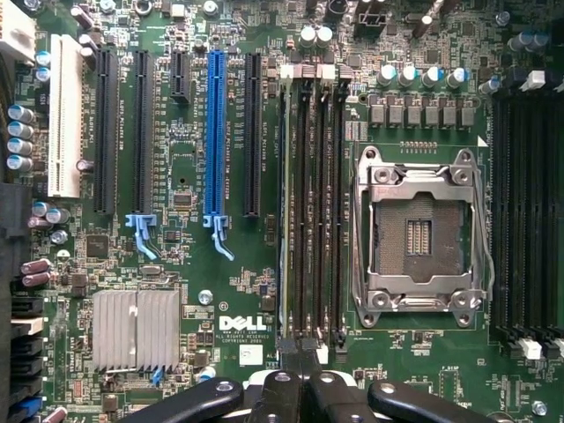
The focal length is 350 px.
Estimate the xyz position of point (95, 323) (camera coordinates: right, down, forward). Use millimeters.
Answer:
(-100, 58, 185)

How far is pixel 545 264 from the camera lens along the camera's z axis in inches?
7.90

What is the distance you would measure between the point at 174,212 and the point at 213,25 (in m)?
0.111

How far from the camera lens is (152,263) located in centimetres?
19.7

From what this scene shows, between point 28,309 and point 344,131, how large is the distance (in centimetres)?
20.1

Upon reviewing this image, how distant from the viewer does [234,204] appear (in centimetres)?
19.8

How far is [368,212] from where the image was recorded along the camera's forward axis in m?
0.198

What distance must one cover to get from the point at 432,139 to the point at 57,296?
0.766 feet

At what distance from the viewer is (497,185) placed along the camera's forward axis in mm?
201

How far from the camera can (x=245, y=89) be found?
0.193m

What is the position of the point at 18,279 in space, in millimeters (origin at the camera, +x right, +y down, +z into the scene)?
(-142, 35, 185)

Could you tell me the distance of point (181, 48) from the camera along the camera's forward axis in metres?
0.199

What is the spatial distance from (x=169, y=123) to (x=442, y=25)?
17.0cm

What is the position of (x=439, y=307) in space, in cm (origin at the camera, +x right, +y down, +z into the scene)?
(9.0, 5.2, 19.6)

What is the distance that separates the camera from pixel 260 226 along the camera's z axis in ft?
0.653

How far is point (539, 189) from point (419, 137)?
7.7 cm

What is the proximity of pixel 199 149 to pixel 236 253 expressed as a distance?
2.48 inches

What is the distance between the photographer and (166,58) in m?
0.198
